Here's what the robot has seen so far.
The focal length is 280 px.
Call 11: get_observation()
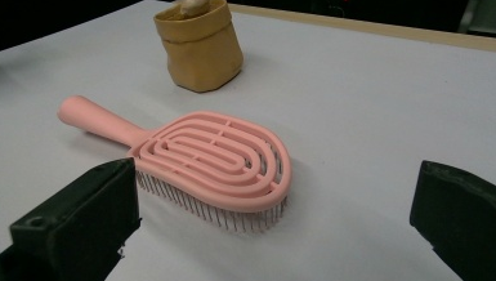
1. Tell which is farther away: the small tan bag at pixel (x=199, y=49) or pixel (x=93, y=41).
pixel (x=93, y=41)
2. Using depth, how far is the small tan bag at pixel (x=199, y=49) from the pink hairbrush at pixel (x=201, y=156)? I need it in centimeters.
about 13.8 centimeters
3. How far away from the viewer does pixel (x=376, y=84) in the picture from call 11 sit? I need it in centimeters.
about 28.1 centimeters
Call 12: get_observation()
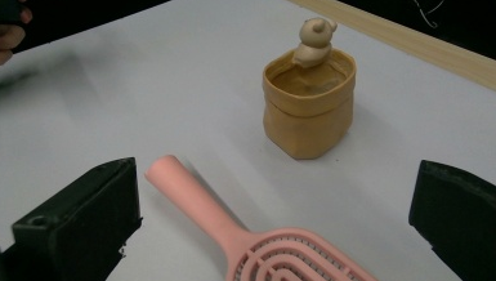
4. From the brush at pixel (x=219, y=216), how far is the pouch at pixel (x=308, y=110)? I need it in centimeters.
about 10.4 centimeters
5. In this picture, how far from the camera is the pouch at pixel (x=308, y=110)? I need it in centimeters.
about 21.4 centimeters
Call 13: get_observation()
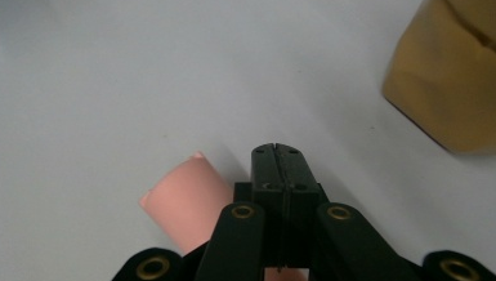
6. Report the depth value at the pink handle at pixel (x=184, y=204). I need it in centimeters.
about 9.6 centimeters
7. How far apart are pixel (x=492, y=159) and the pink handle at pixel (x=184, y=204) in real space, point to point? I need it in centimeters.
about 13.4 centimeters
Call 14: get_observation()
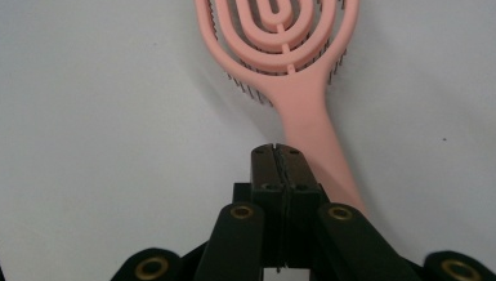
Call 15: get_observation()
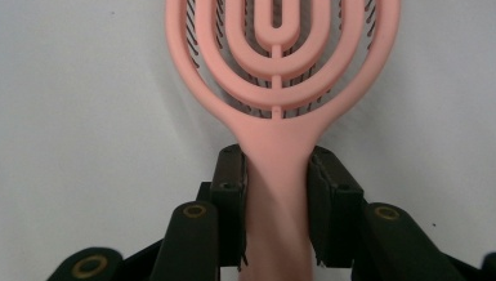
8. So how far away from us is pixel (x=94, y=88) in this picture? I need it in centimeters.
about 12.2 centimeters
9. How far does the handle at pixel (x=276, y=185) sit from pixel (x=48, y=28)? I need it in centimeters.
about 12.7 centimeters
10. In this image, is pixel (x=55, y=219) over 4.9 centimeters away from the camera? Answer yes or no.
yes
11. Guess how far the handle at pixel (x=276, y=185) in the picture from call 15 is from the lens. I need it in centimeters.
about 7.5 centimeters
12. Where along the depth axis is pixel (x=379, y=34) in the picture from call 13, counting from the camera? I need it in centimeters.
about 15.7 centimeters
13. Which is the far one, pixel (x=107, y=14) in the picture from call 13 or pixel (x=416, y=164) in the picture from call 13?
pixel (x=107, y=14) in the picture from call 13
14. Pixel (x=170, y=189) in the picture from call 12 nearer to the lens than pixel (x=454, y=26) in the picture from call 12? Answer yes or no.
yes
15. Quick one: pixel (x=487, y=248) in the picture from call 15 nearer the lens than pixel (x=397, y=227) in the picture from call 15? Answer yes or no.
no
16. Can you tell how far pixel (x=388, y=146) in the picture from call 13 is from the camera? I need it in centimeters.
about 13.2 centimeters
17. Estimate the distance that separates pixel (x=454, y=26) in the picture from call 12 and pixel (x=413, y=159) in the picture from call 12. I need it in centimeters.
about 137.8 centimeters
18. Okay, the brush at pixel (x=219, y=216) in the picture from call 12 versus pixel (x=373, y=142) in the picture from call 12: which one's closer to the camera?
the brush at pixel (x=219, y=216) in the picture from call 12
